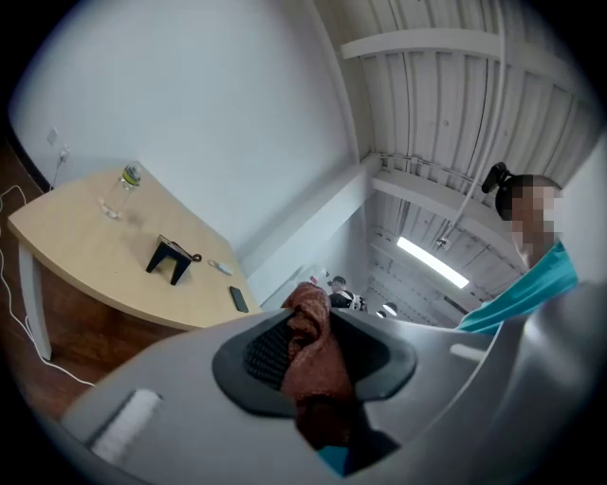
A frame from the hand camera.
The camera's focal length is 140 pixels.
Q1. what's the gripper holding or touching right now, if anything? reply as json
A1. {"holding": "reddish-brown cloth"}

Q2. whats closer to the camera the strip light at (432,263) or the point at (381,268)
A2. strip light at (432,263)

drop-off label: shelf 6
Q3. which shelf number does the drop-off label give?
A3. the label says shelf 6.

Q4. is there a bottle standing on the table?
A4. yes, there's a clear bottle standing on the table.

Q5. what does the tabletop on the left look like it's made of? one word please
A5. wood

